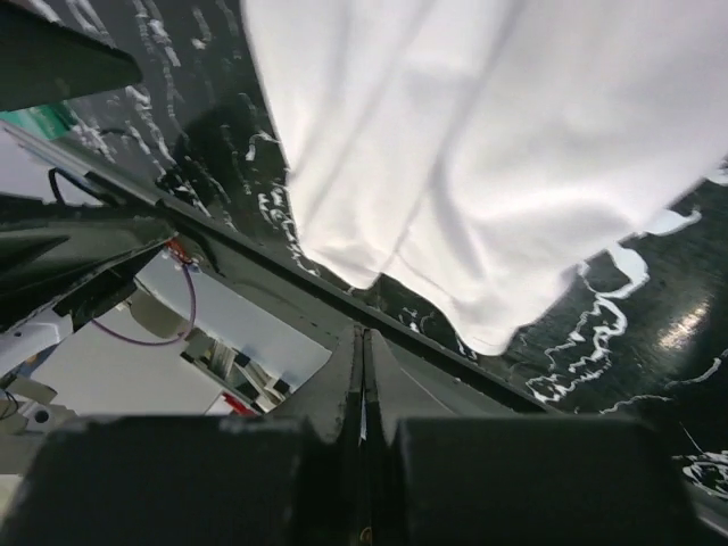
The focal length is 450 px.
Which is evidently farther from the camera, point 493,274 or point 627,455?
point 493,274

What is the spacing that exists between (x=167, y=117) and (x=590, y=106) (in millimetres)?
289

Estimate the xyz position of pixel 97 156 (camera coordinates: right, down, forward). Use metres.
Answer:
(-0.299, -0.134, 0.485)

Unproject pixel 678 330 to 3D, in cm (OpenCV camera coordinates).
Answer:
(13.8, 2.3, 19.7)

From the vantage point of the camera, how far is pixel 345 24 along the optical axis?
0.531 feet

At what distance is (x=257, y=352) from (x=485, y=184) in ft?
2.335

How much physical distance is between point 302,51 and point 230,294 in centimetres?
46.2

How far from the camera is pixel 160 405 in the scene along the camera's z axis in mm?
2208

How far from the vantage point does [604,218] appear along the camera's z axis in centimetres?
16.5

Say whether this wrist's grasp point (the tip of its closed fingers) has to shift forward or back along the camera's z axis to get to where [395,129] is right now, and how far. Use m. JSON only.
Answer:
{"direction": "forward", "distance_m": 0.024}

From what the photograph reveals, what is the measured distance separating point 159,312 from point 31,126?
194.3cm

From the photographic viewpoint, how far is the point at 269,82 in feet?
0.678

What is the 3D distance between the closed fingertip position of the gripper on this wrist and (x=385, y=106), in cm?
8.6

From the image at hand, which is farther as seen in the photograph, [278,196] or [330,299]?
[330,299]

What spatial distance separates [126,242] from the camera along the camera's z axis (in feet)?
0.534

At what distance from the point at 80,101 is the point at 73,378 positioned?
86.29 inches

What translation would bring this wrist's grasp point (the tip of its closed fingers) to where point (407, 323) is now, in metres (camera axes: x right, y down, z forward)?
(0.033, 0.017, 0.208)

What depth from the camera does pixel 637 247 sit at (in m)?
0.175

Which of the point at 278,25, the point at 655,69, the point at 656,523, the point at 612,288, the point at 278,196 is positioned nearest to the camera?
the point at 656,523

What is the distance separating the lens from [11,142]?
2.149ft

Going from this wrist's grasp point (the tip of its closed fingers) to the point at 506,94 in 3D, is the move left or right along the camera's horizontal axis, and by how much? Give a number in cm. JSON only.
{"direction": "right", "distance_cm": 4.8}

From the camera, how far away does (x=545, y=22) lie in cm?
12.6

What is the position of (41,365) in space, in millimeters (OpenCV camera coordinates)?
(-1571, 422, 2115)

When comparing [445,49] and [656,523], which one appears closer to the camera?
[656,523]

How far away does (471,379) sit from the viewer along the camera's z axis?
14.57 inches

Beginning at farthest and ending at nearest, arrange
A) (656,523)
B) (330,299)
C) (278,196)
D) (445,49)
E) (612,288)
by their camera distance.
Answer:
(330,299)
(278,196)
(612,288)
(445,49)
(656,523)

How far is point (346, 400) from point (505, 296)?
6.30 inches
